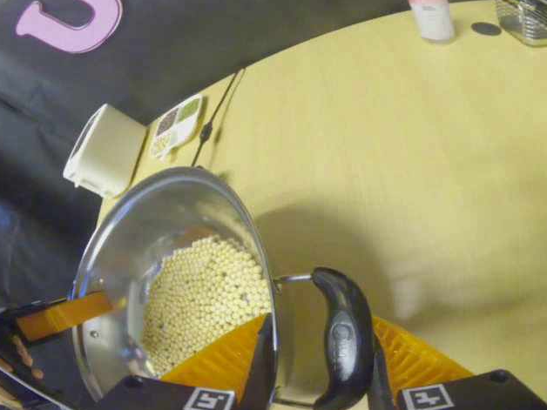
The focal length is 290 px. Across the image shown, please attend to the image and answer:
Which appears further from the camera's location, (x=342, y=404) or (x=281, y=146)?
(x=281, y=146)

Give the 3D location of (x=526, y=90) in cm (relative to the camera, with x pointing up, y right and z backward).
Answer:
(17.0, 31.4, -21.6)

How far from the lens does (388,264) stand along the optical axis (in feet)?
0.843

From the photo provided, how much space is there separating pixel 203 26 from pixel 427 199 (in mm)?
539

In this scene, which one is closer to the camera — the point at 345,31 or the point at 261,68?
the point at 345,31

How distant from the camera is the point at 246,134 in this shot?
472 millimetres

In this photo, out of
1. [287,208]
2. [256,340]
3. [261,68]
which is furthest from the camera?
[261,68]

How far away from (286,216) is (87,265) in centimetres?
26.2

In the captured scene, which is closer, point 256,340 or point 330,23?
point 256,340

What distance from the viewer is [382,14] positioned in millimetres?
400

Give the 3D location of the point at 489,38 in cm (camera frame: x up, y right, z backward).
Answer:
(30.9, 33.0, -26.8)

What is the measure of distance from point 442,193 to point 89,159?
2.254 ft

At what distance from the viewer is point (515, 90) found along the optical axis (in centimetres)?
22.7

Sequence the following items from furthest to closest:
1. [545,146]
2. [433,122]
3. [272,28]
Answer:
[272,28] > [433,122] > [545,146]

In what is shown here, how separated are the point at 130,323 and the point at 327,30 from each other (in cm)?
65.8

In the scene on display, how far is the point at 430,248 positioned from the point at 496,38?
0.407 m

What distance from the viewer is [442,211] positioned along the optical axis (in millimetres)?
243

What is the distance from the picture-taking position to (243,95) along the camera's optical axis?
535 millimetres

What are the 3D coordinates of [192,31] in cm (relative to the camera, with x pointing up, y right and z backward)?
(39.8, -18.2, -45.3)

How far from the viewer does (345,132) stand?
1.164ft

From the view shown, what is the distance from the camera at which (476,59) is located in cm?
27.3

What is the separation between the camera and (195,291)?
24.4 cm

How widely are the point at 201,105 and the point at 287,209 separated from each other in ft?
1.291
